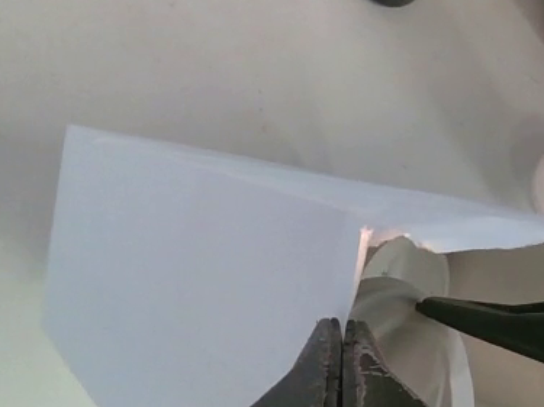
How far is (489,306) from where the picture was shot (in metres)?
0.182

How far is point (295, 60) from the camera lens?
529mm

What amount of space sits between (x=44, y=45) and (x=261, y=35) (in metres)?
0.164

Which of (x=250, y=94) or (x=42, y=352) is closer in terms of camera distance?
(x=42, y=352)

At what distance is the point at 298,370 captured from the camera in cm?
10.8

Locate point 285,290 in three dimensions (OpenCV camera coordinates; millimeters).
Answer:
(4, 23, 165)

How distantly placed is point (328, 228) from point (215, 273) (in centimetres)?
6.3

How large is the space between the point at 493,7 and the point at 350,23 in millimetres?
159

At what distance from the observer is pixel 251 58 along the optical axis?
0.519m

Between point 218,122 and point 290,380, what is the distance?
405mm

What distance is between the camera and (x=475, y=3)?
1.962 ft

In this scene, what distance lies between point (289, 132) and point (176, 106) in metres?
0.088

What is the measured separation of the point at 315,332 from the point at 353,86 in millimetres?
426

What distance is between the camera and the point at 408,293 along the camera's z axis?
23.6 centimetres

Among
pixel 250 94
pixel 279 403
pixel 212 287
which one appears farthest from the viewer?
pixel 250 94

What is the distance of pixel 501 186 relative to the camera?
53.9 cm

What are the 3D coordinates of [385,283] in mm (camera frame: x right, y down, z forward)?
(43, 30, 230)

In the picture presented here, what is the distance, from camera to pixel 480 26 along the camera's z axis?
0.591 m

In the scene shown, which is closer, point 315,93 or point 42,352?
point 42,352

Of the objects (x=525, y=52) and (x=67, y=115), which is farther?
(x=525, y=52)

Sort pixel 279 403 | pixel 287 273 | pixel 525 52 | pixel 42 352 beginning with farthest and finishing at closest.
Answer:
pixel 525 52 > pixel 42 352 > pixel 287 273 > pixel 279 403

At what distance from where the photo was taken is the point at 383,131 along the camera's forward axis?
0.528 meters

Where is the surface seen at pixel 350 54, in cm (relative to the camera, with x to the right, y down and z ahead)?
(6.9, -12.7, 54.4)
